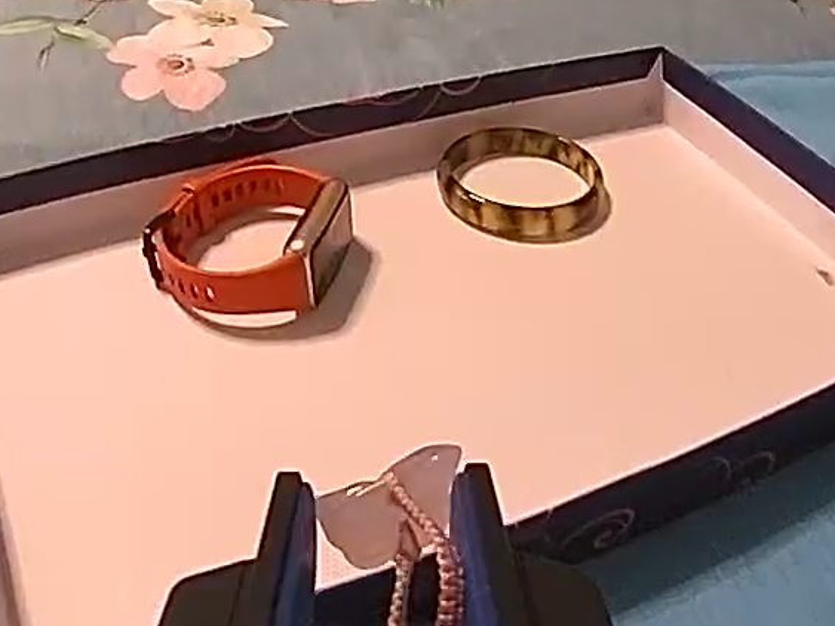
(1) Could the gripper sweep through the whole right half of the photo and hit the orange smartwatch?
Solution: no
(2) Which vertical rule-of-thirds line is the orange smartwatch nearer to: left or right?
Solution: left
